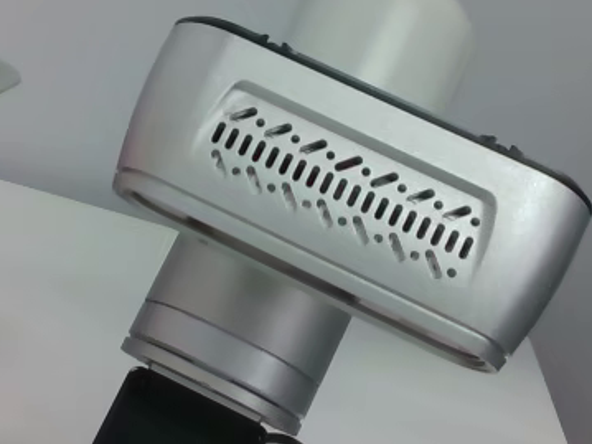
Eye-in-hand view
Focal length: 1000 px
Q: Which one is closer to the lens, pixel <383, 347> or pixel <556, 235>, in this image?
A: pixel <556, 235>
Q: Who's farther from the camera here, pixel <589, 71> or pixel <477, 332>?
A: pixel <589, 71>
Q: Which one is less deep in the scene, pixel <12, 113> or pixel <403, 233>?
A: pixel <403, 233>
Q: Along the viewing direction, how far away is pixel <272, 362>, in inches? Digits only.
A: 11.9
Q: So how far is pixel <477, 332> from pixel <383, 347>, in inches? Digits only.
A: 19.9
Q: How far is pixel <556, 235> to pixel <12, 113>, in inches? Digits only.
A: 29.2
